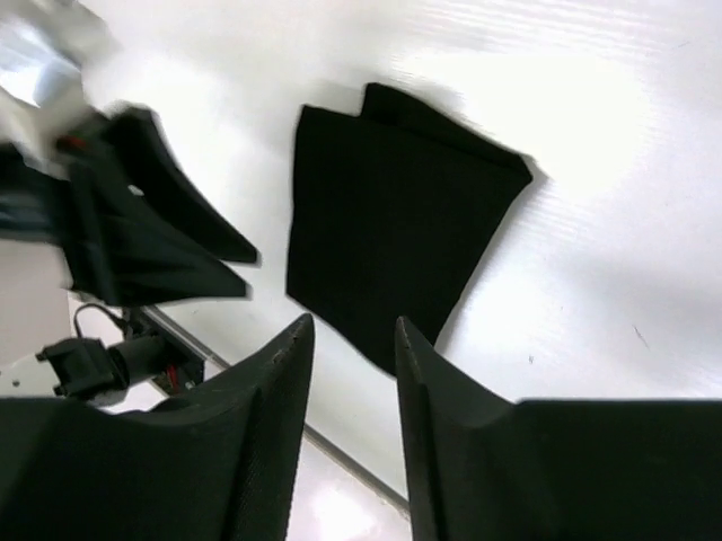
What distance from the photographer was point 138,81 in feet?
1.709

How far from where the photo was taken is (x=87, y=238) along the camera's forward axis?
0.809 feet

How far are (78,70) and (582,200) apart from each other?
0.283 m

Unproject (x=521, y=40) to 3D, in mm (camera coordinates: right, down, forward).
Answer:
(92, -139, 269)

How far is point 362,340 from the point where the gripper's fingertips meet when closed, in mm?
251

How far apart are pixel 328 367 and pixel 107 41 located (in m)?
0.485

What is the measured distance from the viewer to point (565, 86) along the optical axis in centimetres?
26.1

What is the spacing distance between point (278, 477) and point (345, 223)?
0.931 ft

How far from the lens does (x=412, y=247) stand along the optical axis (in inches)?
13.37

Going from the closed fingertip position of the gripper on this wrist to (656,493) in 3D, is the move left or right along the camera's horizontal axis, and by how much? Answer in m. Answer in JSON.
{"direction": "right", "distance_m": 0.025}

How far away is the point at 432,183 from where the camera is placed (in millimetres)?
312

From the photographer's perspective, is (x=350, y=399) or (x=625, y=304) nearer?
(x=625, y=304)

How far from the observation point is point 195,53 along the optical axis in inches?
17.69

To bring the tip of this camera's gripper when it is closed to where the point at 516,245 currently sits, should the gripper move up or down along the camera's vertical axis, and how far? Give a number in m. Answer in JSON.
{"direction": "up", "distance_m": 0.034}

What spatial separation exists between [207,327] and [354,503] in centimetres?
27.2

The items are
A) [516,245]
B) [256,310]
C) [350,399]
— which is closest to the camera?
[516,245]

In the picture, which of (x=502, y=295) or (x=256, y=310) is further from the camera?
(x=256, y=310)

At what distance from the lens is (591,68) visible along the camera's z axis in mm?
251

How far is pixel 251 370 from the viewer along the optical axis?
0.096 m

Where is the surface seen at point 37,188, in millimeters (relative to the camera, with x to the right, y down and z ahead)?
(-183, -43, 240)

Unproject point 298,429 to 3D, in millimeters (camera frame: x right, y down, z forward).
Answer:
(-21, 47, 127)

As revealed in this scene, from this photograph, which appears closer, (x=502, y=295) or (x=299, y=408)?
(x=299, y=408)

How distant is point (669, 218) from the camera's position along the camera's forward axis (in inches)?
9.65

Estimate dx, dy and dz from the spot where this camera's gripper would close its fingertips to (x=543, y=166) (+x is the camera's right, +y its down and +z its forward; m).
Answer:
(0.114, -0.083, 0.129)

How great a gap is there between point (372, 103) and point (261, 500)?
299 mm

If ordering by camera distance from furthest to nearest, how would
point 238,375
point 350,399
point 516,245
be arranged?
point 350,399 → point 516,245 → point 238,375

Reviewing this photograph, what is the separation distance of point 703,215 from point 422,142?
171mm
